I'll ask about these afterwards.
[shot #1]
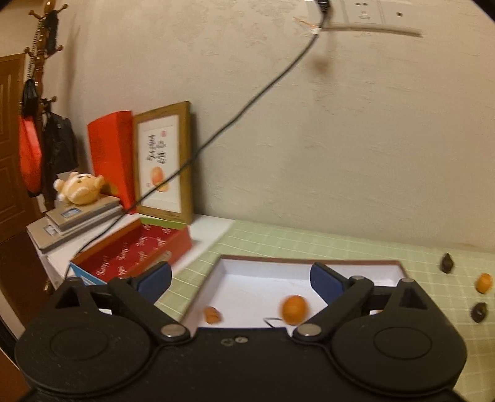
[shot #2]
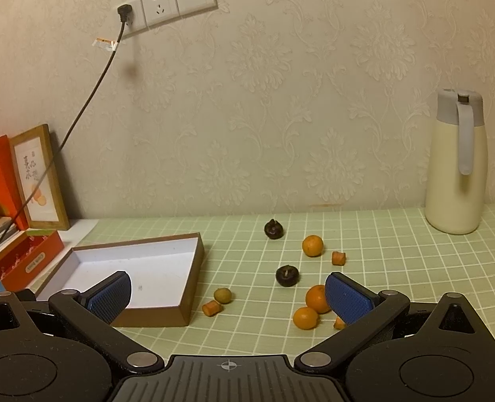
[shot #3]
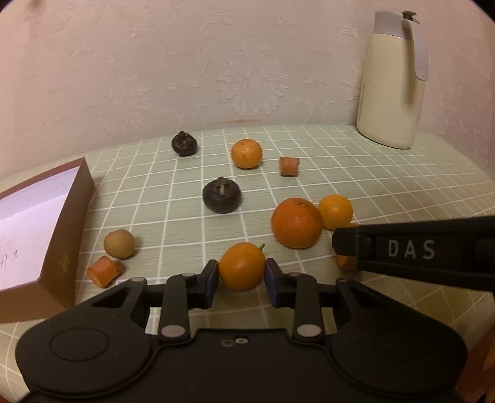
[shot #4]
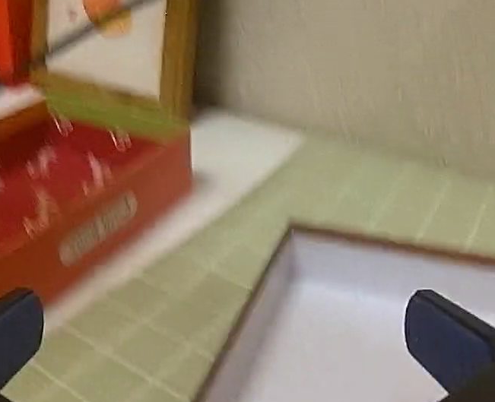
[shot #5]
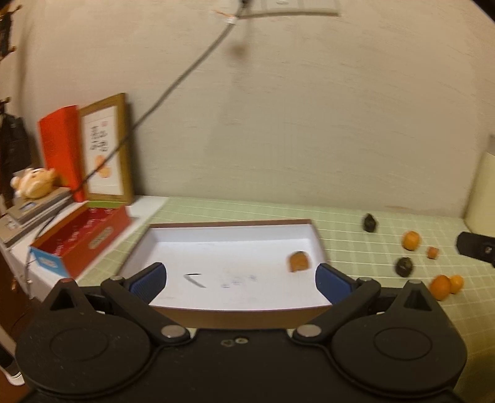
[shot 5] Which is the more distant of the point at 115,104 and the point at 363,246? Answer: The point at 115,104.
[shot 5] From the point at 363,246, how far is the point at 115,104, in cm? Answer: ~74.9 cm.
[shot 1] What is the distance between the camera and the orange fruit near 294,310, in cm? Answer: ~30.0 cm.
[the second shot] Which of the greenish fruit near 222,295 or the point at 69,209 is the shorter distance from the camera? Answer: The greenish fruit near 222,295.
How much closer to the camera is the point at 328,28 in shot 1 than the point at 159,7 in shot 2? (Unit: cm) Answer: 18.0 cm.
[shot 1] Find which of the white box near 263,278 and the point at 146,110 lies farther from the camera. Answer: The point at 146,110.
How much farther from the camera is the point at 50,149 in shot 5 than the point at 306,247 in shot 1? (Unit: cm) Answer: 18.1 cm.
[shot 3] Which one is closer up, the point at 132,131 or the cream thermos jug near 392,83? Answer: The cream thermos jug near 392,83.
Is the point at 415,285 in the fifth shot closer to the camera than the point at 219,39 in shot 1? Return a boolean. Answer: True
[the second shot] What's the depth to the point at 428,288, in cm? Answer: ~39.5 cm.
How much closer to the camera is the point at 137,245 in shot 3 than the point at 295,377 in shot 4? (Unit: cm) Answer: 11.2 cm.
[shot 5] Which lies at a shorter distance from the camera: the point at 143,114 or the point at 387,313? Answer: The point at 387,313.
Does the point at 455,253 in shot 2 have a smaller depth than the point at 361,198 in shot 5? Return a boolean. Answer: True
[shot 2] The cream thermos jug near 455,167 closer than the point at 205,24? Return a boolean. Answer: True
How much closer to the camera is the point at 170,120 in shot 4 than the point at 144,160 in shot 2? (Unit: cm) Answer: 15.7 cm.
